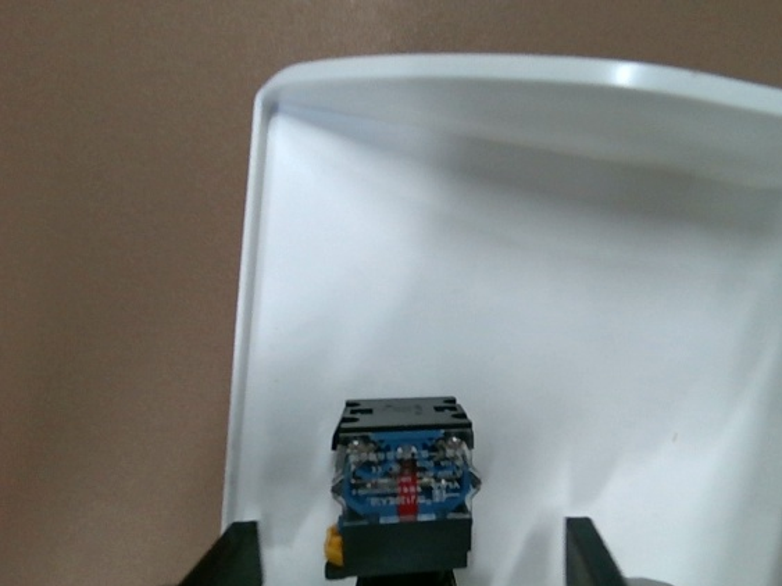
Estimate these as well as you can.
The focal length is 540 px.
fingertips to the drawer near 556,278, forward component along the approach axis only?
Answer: about 0.3 in
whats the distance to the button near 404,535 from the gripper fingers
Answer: about 1.3 in
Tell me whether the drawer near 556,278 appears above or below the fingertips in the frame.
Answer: above
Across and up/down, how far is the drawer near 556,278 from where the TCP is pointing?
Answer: right 1.7 in, up 3.0 in
